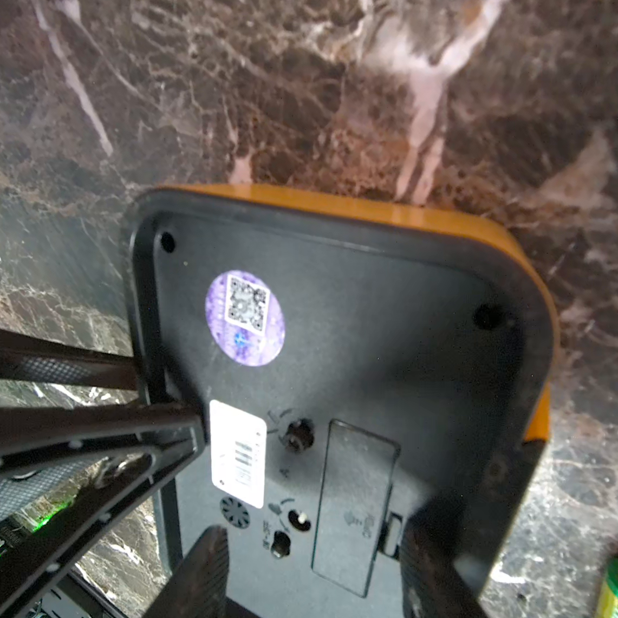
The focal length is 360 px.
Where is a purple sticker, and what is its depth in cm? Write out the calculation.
Pixel: (241, 305)
Edges: (227, 272), (263, 364)
Apparent size = sqrt((263 - 227)**2 + (364 - 272)**2) = 99 px
Actual size ~ 2.3 cm
Depth = focal length * actual size / apparent size = 360 * 2.3 / 99 = 8.4 cm
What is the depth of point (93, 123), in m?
0.134
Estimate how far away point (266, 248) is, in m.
0.080
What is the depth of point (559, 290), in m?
0.091
